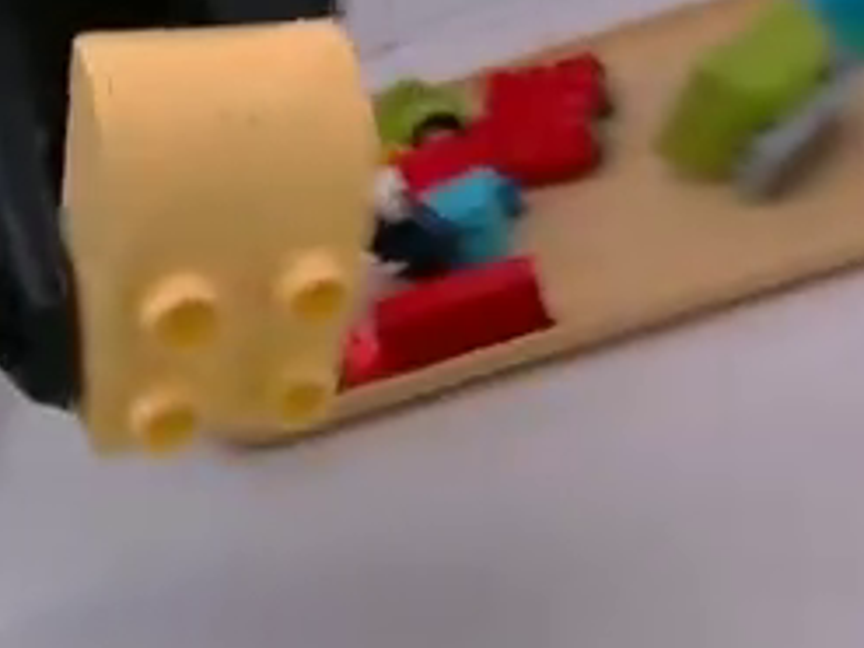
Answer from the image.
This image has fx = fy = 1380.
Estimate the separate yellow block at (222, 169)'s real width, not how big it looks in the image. Maybe 3.5 centimetres.
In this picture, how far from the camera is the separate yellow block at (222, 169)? Close to 15.1 centimetres.
